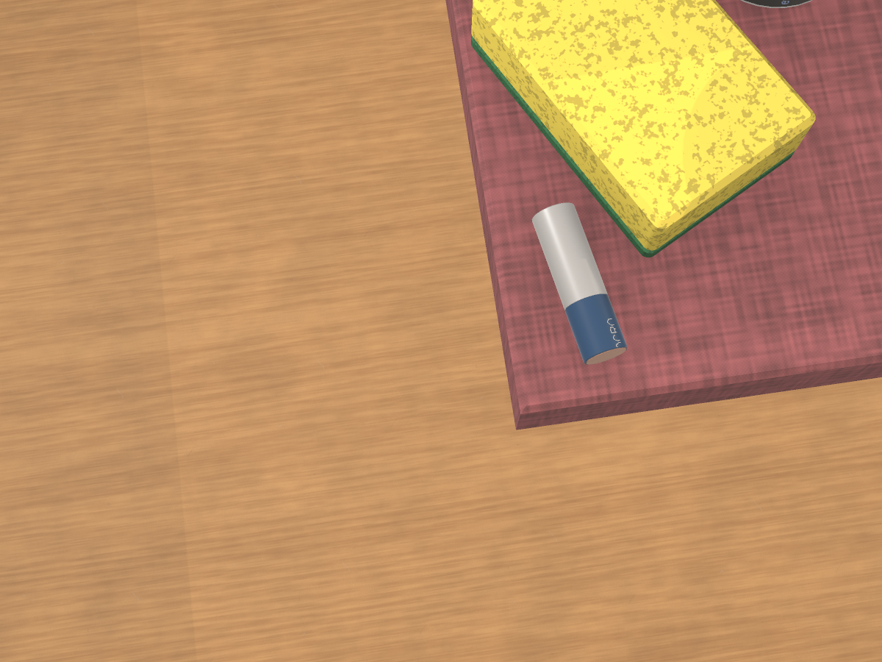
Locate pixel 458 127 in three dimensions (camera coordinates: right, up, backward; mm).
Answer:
(18, 214, -1345)

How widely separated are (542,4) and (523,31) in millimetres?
11

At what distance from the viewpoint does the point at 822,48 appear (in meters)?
0.431

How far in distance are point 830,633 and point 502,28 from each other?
95.8cm

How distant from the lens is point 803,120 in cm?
39.1

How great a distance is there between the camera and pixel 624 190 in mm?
388

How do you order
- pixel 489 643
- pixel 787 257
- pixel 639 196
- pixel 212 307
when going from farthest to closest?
pixel 212 307 → pixel 489 643 → pixel 787 257 → pixel 639 196

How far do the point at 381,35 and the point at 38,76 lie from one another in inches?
14.49

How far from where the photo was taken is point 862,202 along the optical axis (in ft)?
1.364

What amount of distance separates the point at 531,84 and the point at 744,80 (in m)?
0.066

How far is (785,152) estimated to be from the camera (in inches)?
15.92

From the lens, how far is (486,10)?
1.318ft

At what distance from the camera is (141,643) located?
3.953 feet

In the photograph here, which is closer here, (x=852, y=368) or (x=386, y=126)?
(x=852, y=368)

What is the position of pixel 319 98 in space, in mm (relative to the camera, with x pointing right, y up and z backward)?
(-129, 247, -1354)

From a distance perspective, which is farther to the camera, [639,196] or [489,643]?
[489,643]

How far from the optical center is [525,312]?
0.406 m
